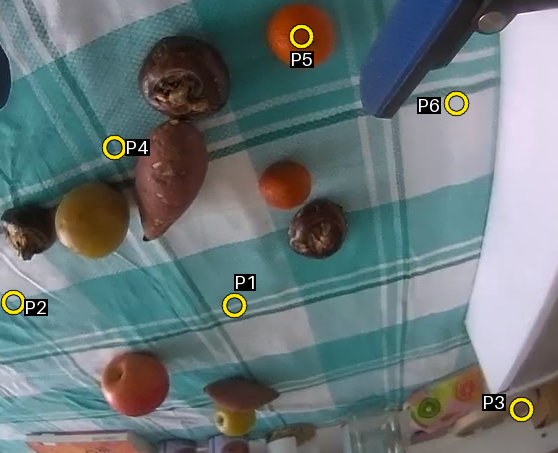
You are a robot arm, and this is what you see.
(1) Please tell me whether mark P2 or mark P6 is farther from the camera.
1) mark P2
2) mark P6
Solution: 1
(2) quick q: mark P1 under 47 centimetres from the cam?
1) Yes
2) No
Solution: 1
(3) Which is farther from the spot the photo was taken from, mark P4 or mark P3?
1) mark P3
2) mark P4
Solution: 1
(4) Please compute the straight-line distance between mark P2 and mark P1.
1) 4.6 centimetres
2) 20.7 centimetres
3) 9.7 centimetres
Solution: 2
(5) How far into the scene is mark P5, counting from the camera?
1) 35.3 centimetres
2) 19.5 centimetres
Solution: 2
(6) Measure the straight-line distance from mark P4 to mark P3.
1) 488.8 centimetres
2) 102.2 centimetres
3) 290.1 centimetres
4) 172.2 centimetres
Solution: 3
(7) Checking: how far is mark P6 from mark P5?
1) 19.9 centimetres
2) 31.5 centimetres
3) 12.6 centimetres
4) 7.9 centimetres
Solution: 3
